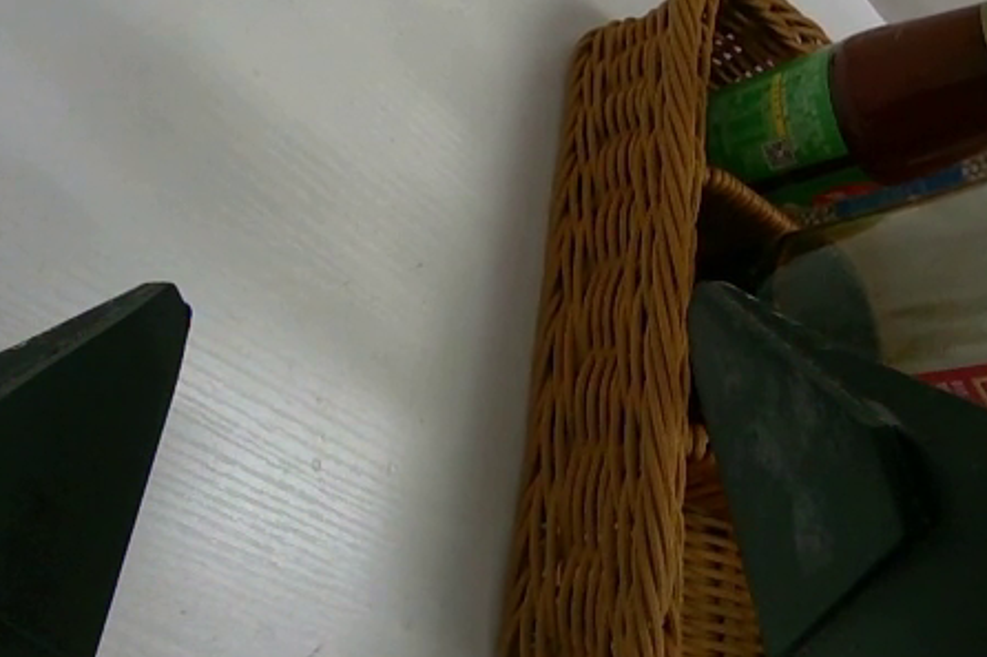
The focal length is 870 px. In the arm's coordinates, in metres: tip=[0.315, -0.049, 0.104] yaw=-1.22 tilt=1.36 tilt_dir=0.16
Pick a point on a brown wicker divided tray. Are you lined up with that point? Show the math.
Brown wicker divided tray: at (631, 620)
Where the gripper would land if it went straight down: (199, 384)
Error right in the image ≈ 0.095 m
Error up in the image ≈ -0.054 m
Image right, in the arm's axes = (cos(yaw), sin(yaw)) = (cos(-1.22), sin(-1.22)) = (0.344, -0.939)
Image up, in the arm's axes = (-sin(yaw), cos(yaw)) = (0.939, 0.344)
Move = error right × image right + error up × image up = 0.095 × (0.344, -0.939) + (-0.054) × (0.939, 0.344) = (-0.018, -0.108) m
Target = tip + move = (0.315, -0.049) + (-0.018, -0.108) = (0.297, -0.157) m
Length of the move = √((-0.018)² + (-0.108)²) = 0.109 m
Lined up (within 0.02 m)? 0.109 ≥ 0.02, so no
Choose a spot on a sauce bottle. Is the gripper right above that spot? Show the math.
Sauce bottle: at (901, 100)
Where the gripper would land if it went straight down: (199, 384)
Error right in the image ≈ 0.162 m
Error up in the image ≈ 0.090 m
Image right, in the arm's axes = (cos(yaw), sin(yaw)) = (cos(-1.22), sin(-1.22)) = (0.344, -0.939)
Image up, in the arm's axes = (-sin(yaw), cos(yaw)) = (0.939, 0.344)
Move = error right × image right + error up × image up = 0.162 × (0.344, -0.939) + 0.090 × (0.939, 0.344) = (0.140, -0.121) m
Target = tip + move = (0.315, -0.049) + (0.140, -0.121) = (0.455, -0.170) m
Length of the move = √(0.140² + (-0.121)²) = 0.185 m
Lined up (within 0.02 m)? 0.185 ≥ 0.02, so no
